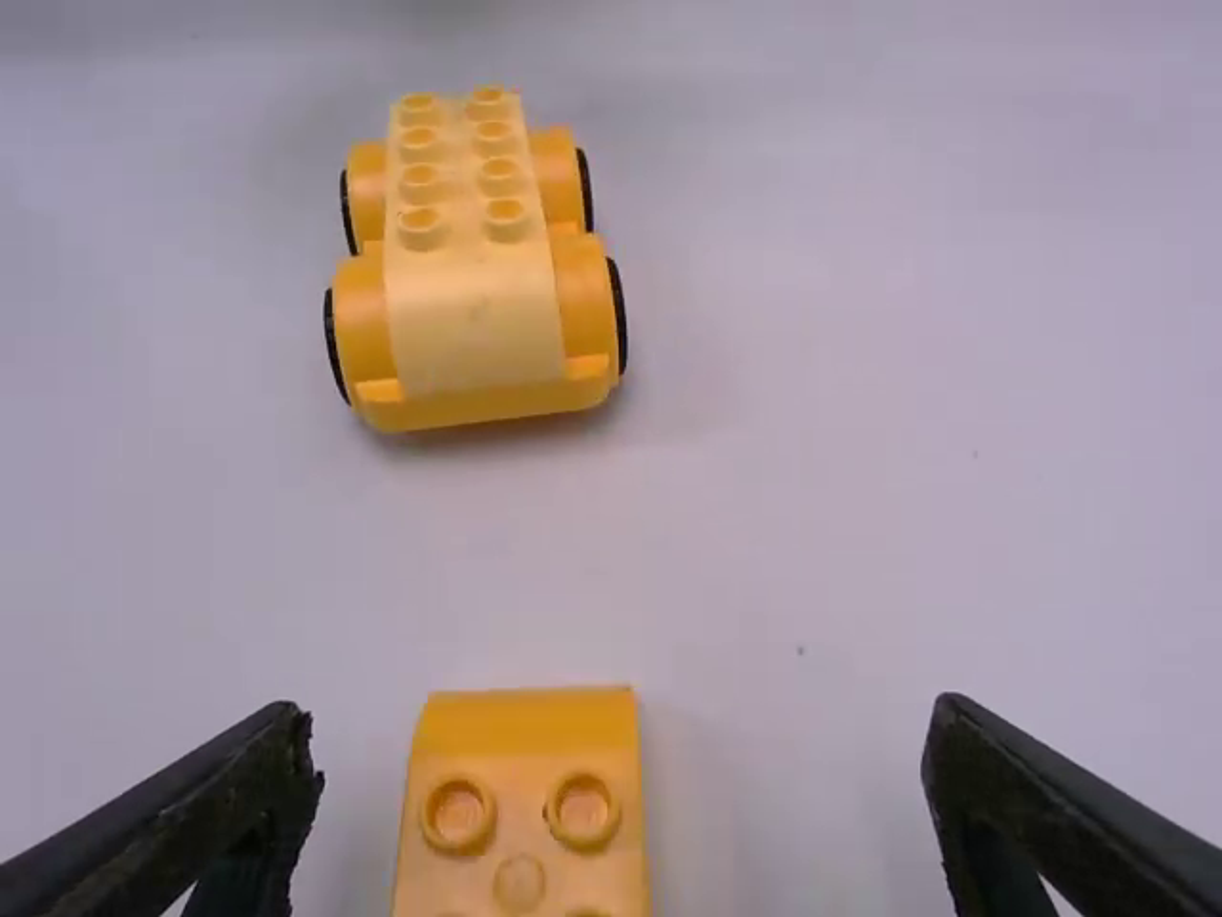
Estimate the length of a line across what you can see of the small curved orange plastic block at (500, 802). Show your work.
Physical size ≈ 3.1 cm
Endpoints: (403, 802), (642, 802)
Apparent size = 642 - 403 = 239 px
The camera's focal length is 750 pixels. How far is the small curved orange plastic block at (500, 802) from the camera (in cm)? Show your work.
Depth = focal length * physical size / apparent size = 750 * 3.1 / 239 = 9.7 cm
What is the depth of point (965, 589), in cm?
14.0
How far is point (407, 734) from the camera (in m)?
0.12
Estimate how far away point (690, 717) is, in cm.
12.5
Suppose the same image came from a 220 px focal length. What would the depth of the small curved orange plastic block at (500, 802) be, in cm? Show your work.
Depth = focal length * physical size / apparent size = 220 * 3.1 / 239 = 2.9 cm
